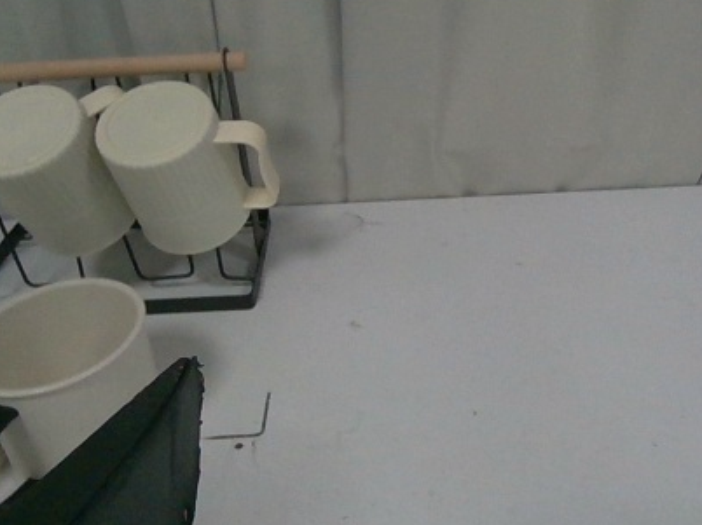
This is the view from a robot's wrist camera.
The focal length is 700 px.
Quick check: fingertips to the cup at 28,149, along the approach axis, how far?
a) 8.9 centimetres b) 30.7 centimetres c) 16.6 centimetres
b
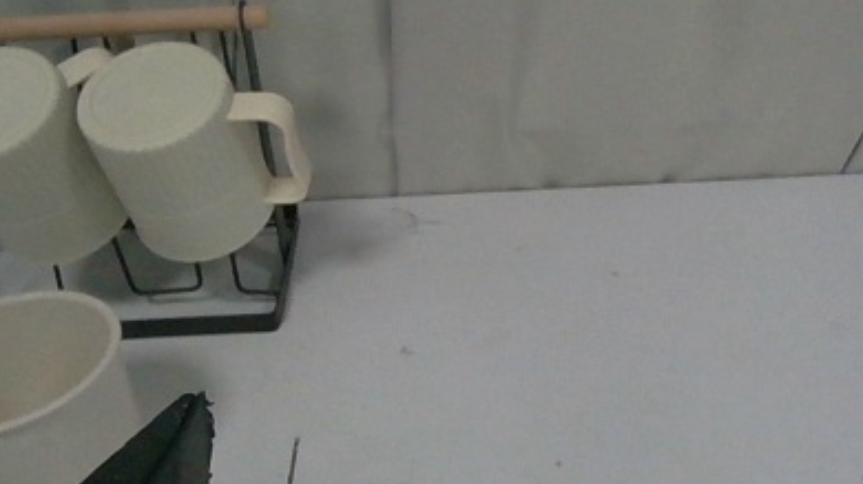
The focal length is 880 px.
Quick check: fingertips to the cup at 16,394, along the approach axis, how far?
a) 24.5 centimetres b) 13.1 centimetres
a
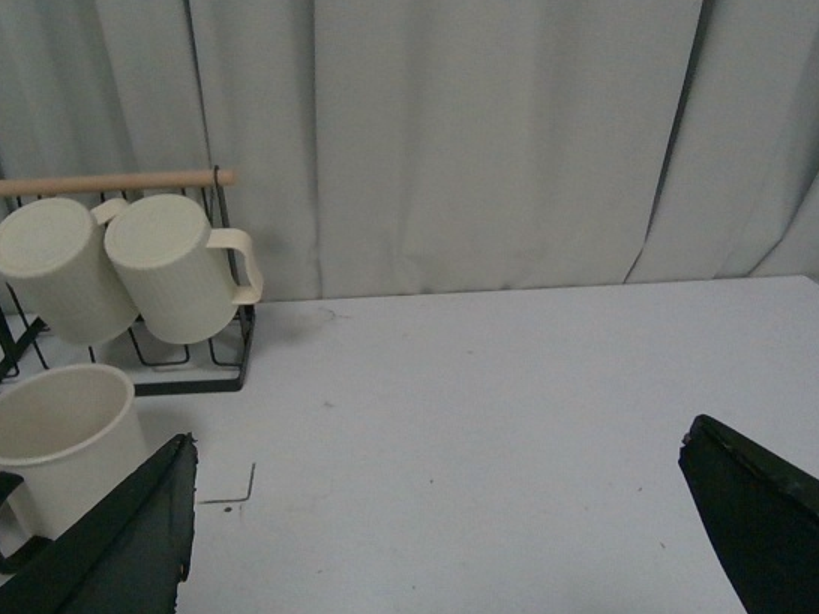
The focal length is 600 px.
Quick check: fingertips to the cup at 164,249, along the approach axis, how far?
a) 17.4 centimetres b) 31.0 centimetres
b
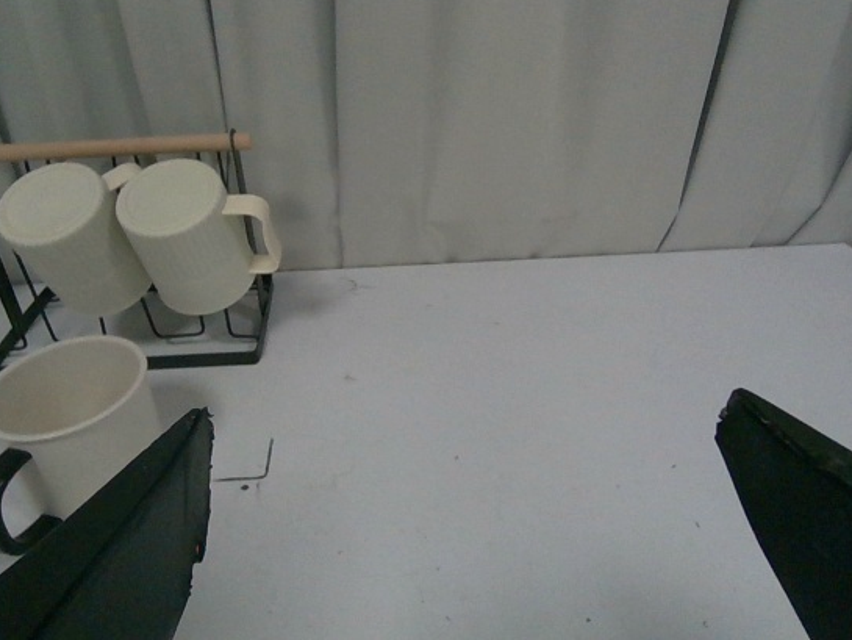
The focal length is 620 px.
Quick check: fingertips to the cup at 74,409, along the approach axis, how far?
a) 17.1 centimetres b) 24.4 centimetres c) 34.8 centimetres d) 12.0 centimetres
b
